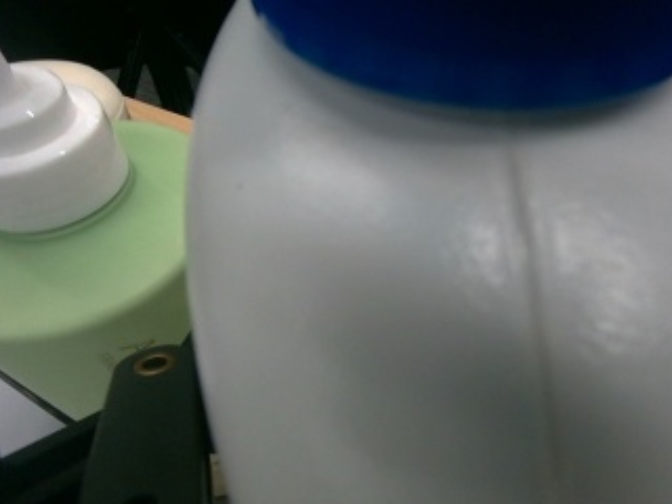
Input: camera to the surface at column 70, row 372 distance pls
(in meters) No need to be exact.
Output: 0.11 m.
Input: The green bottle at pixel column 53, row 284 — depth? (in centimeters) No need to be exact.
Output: 11 cm.
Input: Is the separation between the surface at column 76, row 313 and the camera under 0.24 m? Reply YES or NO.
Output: YES.
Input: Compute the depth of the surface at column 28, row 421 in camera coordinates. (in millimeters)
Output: 278 mm.
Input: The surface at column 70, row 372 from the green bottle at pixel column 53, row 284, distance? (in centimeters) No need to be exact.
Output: 2 cm.
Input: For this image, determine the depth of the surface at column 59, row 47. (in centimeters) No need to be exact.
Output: 133 cm.
